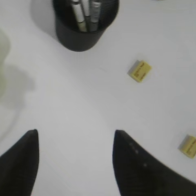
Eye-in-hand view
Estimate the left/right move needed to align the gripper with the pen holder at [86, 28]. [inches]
0.7 in to the right, approximately.
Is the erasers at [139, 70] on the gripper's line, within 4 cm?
No.
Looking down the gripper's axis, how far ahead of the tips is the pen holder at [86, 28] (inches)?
It's 8.7 in.
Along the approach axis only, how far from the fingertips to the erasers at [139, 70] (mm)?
231 mm or so.
